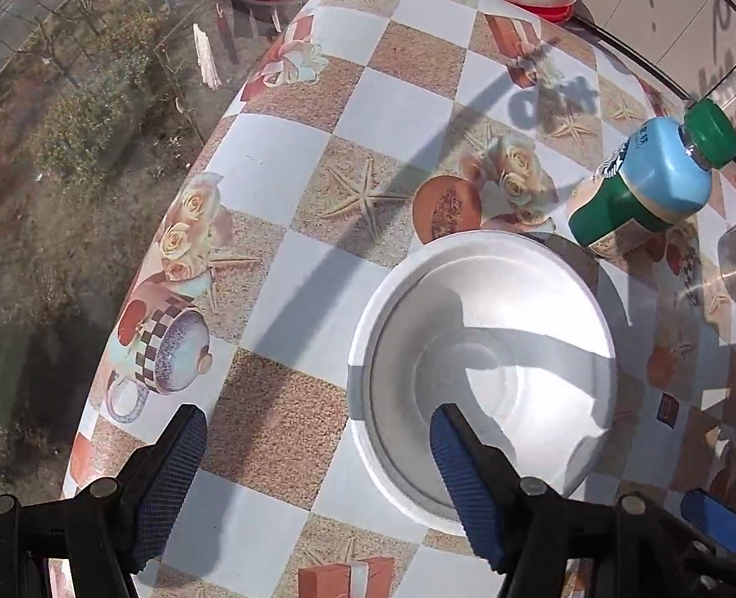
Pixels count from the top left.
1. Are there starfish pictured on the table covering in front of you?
Yes, there are.
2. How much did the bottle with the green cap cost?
Can't tell from the photo.
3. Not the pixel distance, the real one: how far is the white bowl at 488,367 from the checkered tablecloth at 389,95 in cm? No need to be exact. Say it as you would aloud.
eighteen centimetres
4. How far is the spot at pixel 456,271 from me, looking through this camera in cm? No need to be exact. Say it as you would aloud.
seventeen centimetres
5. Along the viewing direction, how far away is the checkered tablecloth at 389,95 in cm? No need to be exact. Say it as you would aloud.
twenty-three centimetres
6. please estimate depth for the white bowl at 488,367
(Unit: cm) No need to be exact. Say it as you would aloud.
nineteen centimetres
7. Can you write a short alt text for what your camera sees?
A robot gripper reaches over a sunlit table with a white bowl and a bottle on a patterned tablecloth.
